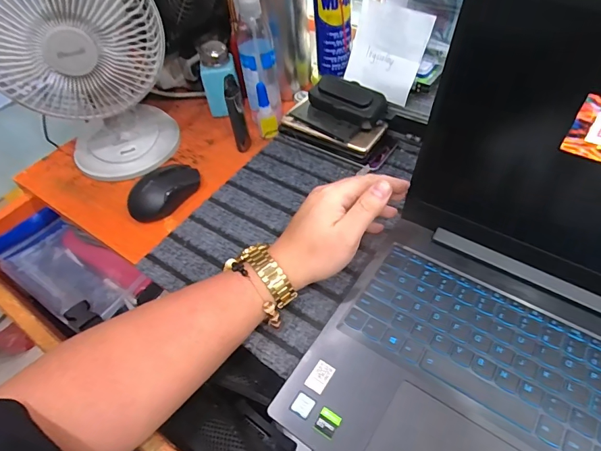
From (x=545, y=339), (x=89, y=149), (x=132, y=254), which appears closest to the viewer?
(x=545, y=339)

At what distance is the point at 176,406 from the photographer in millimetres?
337

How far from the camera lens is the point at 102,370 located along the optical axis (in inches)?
11.96

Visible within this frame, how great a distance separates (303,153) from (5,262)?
1.522ft

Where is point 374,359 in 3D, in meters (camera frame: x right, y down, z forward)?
(0.066, 0.119, 0.349)

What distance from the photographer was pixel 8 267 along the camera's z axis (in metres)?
0.577

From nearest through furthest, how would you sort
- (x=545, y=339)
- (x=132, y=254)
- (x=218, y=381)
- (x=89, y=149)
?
1. (x=545, y=339)
2. (x=218, y=381)
3. (x=132, y=254)
4. (x=89, y=149)

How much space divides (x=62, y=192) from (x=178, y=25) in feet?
1.003

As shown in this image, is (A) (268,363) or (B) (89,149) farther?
(B) (89,149)

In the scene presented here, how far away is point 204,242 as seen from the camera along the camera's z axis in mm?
471

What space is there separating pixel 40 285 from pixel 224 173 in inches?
12.03

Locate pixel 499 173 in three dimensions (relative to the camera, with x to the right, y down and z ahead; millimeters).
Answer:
(366, -96, 725)

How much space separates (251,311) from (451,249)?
221 millimetres

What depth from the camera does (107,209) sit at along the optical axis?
531 millimetres

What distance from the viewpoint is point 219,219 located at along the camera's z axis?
0.495 metres

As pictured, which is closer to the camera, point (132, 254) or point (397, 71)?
point (132, 254)

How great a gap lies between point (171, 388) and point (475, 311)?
278mm

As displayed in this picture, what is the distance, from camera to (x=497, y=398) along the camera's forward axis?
0.321 metres

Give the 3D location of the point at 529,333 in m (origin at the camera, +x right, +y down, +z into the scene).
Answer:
(0.204, 0.096, 0.351)

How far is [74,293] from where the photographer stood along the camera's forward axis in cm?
53.8

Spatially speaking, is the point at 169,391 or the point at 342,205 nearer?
the point at 169,391

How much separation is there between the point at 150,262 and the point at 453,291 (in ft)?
1.101

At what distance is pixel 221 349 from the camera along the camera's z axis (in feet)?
1.144
